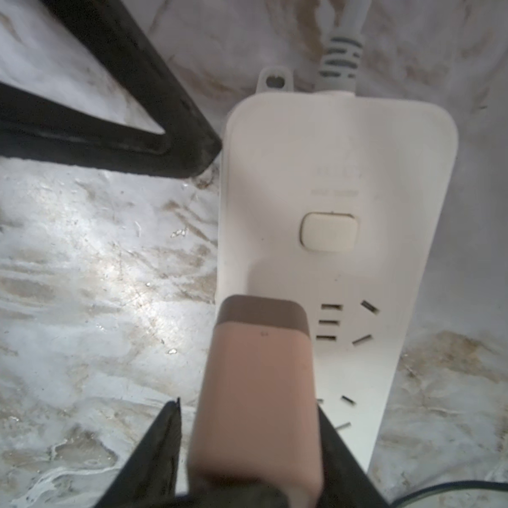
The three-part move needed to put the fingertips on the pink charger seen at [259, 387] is 0 centimetres to the right, 3 centimetres up and 2 centimetres back.
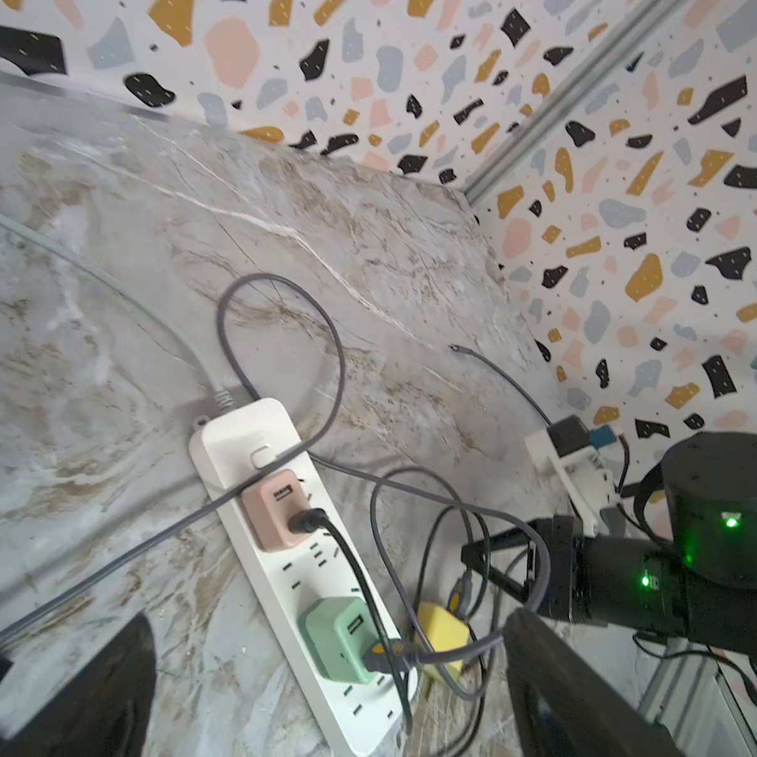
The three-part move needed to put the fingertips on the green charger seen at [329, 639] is 0 centimetres to the right, 15 centimetres down and 10 centimetres forward.
